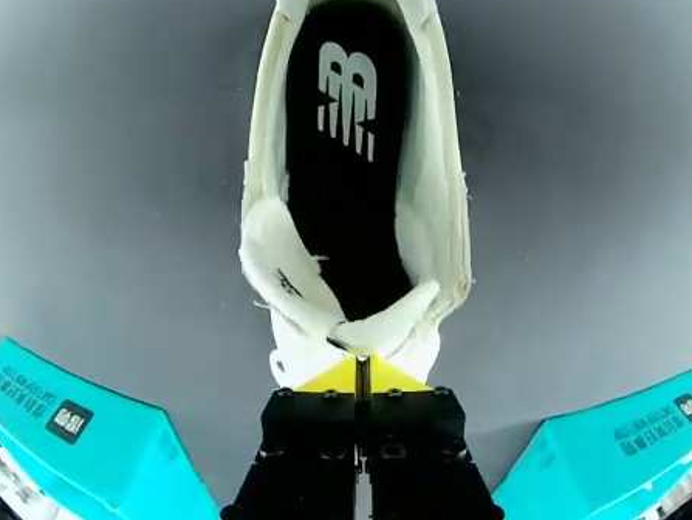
What is the distance between the camera and point (494, 62)? No need to be exact. 165mm
Camera-to-point (211, 155) range? No need to be exact. 195mm
Which of these two is further from the camera: the insole near (353, 149), point (260, 150)? the insole near (353, 149)
